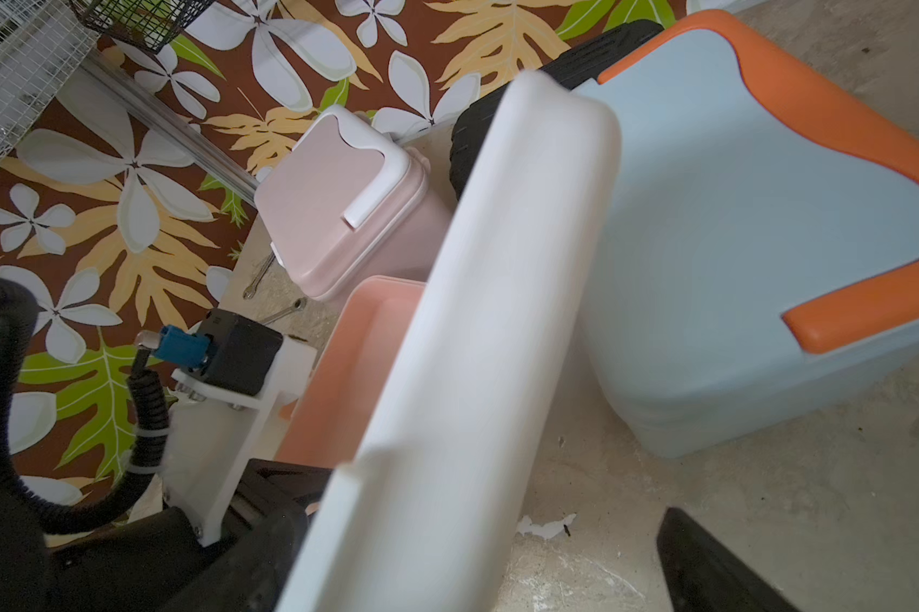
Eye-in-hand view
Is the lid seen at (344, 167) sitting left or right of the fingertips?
Pretty sure it's left.

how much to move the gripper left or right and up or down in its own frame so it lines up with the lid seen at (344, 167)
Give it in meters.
Shift 0.129m left and 0.055m up.

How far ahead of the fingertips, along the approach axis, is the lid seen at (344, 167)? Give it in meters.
Estimated 0.319m.

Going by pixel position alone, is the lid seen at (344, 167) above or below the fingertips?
In the photo, the lid seen at (344, 167) is above the fingertips.

